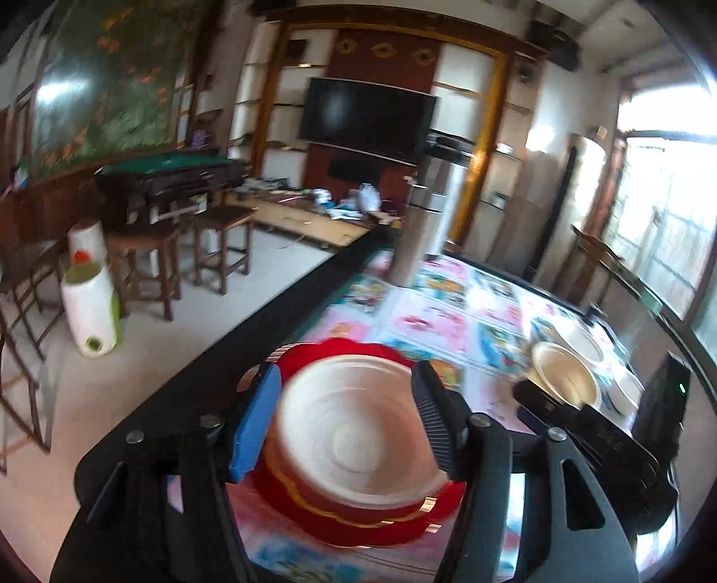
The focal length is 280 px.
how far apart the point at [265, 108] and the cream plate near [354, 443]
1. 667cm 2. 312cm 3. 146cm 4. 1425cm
2

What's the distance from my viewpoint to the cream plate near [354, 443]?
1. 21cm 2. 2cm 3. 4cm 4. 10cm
1

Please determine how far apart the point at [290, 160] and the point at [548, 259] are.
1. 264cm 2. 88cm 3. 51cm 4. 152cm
1

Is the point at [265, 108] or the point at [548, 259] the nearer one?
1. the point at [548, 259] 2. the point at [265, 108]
1

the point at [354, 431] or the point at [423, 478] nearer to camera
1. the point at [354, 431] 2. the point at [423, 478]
2

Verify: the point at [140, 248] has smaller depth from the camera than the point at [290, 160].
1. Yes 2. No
1

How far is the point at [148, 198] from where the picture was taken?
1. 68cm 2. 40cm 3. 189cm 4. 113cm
4

